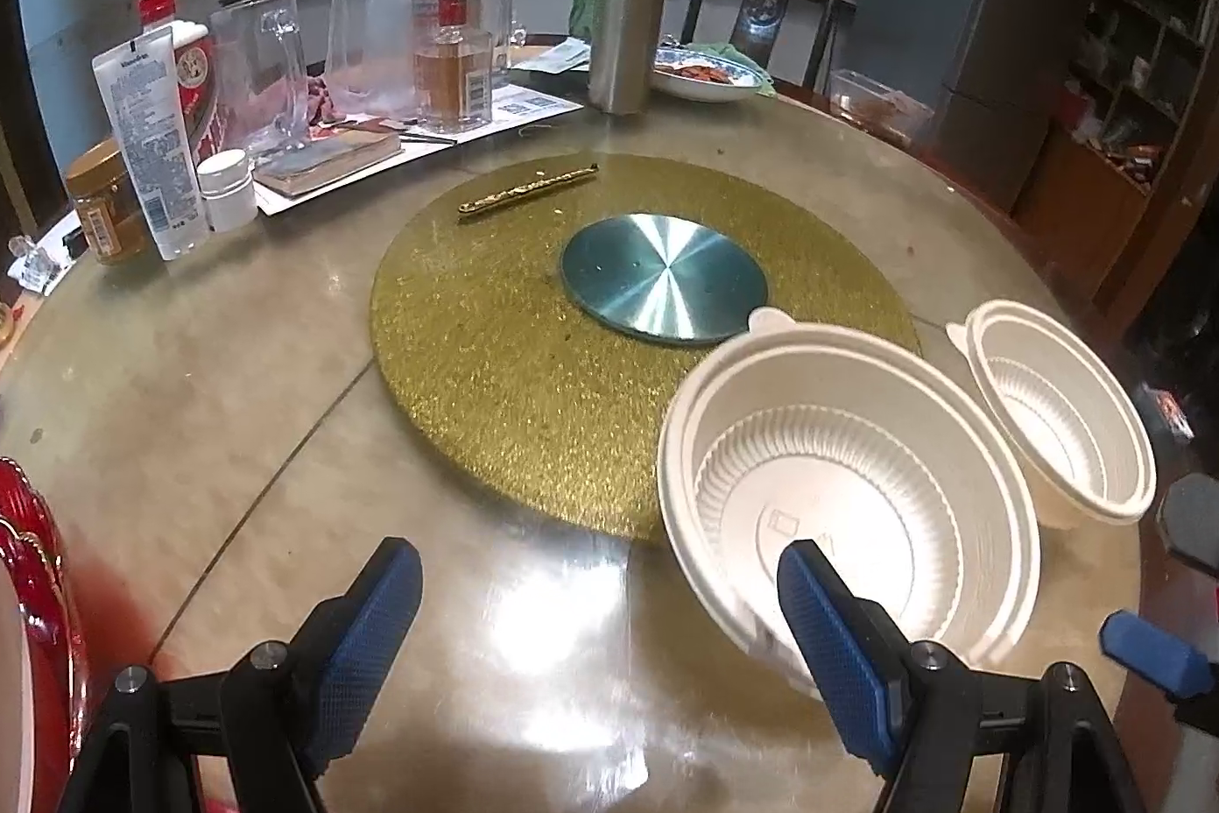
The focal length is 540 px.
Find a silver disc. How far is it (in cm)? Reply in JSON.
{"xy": [651, 274], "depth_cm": 29.6}
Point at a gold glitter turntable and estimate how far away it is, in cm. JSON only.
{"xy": [549, 405], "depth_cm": 23.6}
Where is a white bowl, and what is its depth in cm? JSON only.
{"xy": [821, 433], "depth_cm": 21.6}
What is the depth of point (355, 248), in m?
0.330
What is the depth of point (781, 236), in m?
0.353
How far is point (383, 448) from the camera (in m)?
0.236
